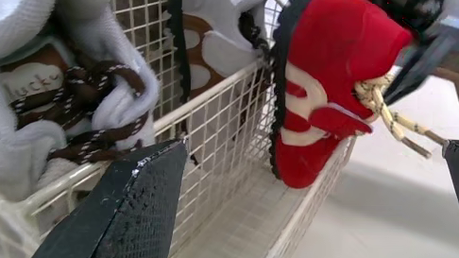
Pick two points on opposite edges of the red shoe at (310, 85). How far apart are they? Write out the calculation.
Actual size: about 6.1 cm
Opposite edges: (274, 70), (371, 112)
Size in the image = sqrt((371 - 274)^2 + (112 - 70)^2) = 106 px
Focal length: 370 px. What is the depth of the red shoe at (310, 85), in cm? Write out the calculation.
Depth = focal length * actual size / size in the image = 370 * 6.1 / 106 = 21.3 cm
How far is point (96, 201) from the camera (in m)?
0.065
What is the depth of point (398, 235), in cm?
34.1
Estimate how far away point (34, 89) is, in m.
0.123
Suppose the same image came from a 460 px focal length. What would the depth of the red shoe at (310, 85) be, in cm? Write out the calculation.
Depth = focal length * actual size / size in the image = 460 * 6.1 / 106 = 26.5 cm
